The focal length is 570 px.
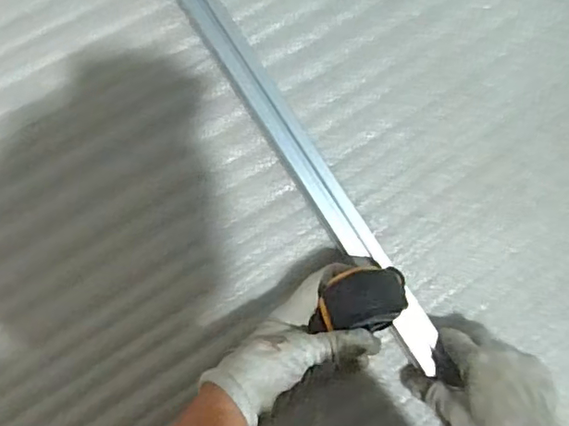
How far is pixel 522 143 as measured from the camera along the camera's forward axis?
579 millimetres

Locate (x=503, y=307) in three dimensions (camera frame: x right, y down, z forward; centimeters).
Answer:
(21.3, 9.1, 55.8)

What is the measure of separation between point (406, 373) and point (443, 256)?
11.6cm

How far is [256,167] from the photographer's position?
21.28 inches

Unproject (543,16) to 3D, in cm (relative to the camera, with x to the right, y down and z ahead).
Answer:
(26.9, -20.5, 58.5)

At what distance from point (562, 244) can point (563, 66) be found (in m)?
0.19

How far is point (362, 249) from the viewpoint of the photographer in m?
0.51

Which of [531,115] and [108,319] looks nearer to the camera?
[108,319]

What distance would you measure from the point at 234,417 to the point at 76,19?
390mm

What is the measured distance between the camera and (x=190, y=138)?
1.767 ft

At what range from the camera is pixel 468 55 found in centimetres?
57.2

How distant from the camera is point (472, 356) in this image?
45.6cm

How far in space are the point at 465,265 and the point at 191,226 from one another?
0.27m

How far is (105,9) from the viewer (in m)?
0.54

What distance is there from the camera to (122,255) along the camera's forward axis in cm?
52.9

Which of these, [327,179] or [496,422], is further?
[327,179]

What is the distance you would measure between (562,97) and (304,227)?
0.31 m

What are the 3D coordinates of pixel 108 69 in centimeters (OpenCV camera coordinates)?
(-16.7, -13.6, 53.4)

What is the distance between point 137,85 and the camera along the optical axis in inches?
21.16

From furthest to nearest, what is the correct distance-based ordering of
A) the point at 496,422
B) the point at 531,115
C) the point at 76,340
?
1. the point at 531,115
2. the point at 76,340
3. the point at 496,422

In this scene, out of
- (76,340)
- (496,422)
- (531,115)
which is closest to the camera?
(496,422)

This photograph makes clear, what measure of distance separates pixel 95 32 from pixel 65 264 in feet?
0.72
